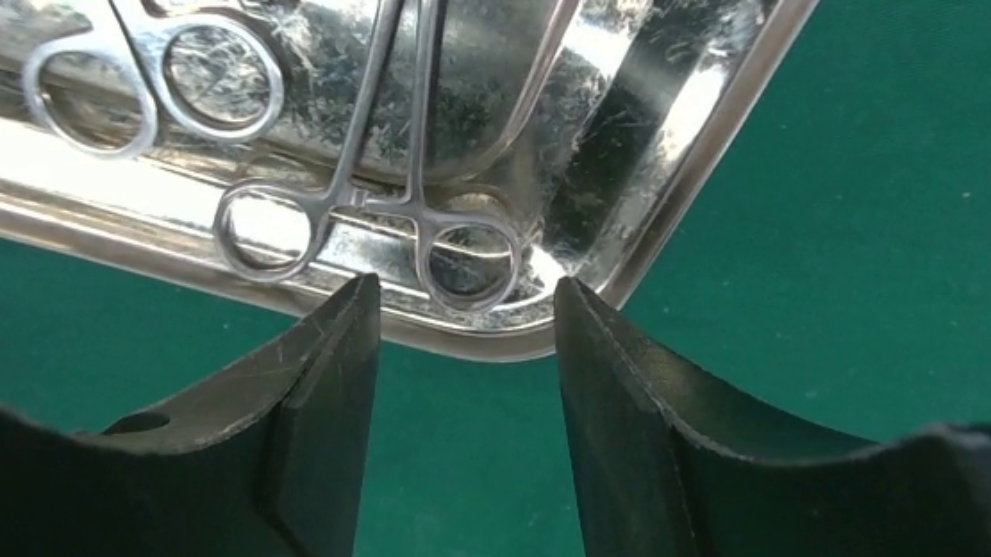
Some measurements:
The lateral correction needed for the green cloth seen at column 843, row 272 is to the right.
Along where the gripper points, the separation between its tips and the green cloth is 14 millimetres.
